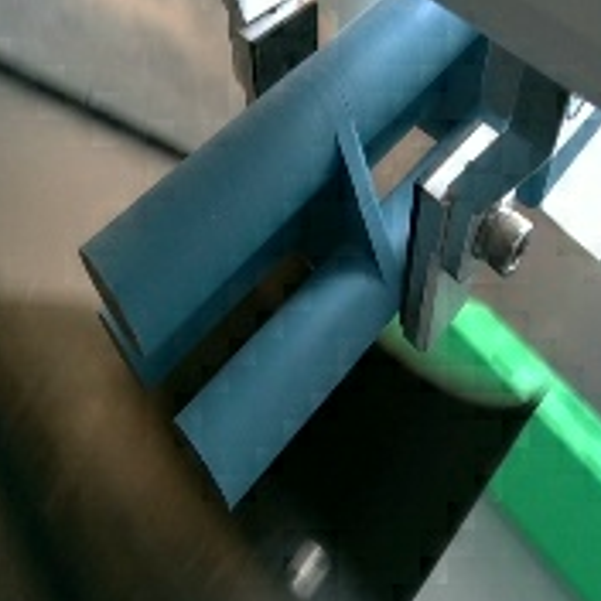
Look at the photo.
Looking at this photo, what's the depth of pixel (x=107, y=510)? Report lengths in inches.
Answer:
about 5 inches
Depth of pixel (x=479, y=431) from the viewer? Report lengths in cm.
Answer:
about 14 centimetres
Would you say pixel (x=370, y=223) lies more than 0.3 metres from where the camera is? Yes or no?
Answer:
no
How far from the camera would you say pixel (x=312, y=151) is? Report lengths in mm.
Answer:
about 108 millimetres
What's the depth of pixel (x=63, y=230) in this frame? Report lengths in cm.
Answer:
about 22 centimetres
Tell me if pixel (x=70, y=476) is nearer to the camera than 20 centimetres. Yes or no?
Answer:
yes
